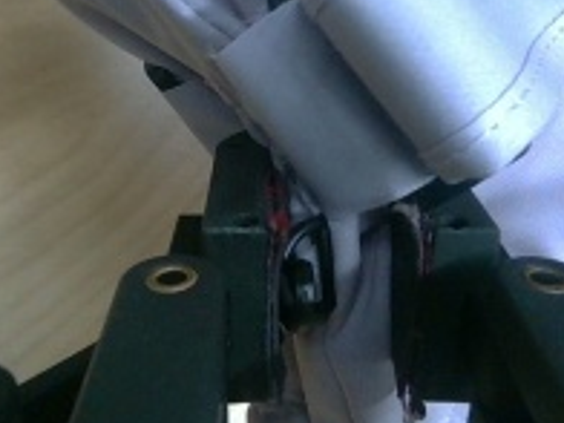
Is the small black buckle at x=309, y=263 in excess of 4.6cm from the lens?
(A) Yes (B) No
(A) Yes
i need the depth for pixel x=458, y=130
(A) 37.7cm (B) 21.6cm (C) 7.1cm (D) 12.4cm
(C) 7.1cm
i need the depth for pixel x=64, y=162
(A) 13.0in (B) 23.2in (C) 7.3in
(C) 7.3in
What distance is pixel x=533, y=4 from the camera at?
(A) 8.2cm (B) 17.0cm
(A) 8.2cm
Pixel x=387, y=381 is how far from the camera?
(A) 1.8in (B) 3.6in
(B) 3.6in
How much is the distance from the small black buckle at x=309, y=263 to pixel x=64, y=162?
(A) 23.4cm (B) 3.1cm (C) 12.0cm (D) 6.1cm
(C) 12.0cm
